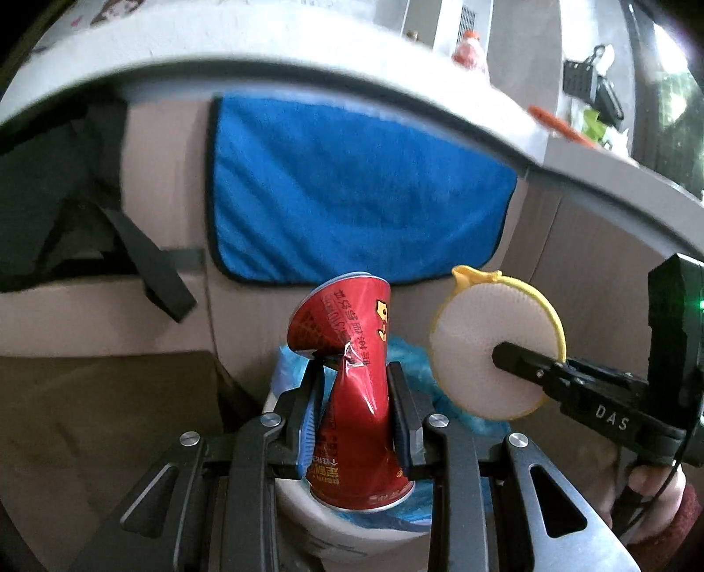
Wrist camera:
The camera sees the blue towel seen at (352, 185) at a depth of 21.9 cm.
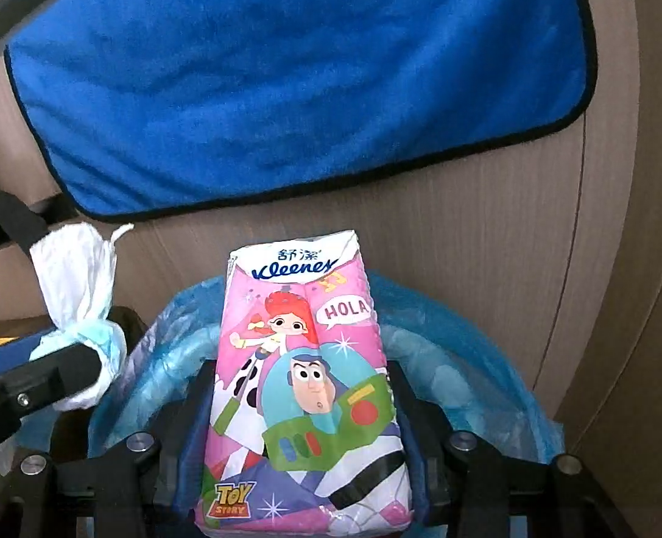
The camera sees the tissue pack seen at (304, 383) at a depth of 9.8 cm.
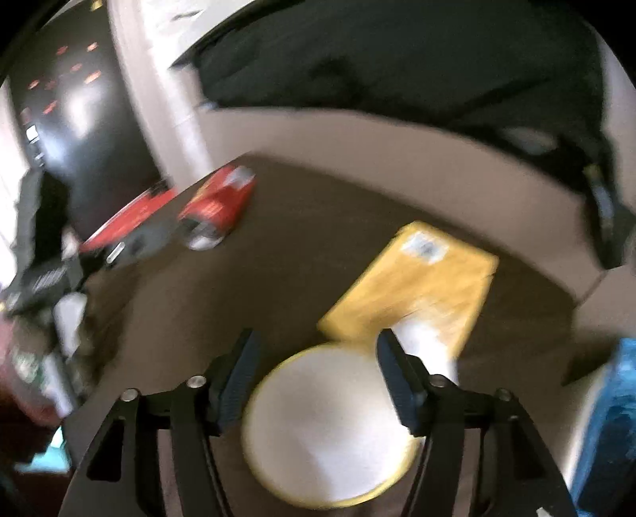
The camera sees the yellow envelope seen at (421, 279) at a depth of 19.9 cm.
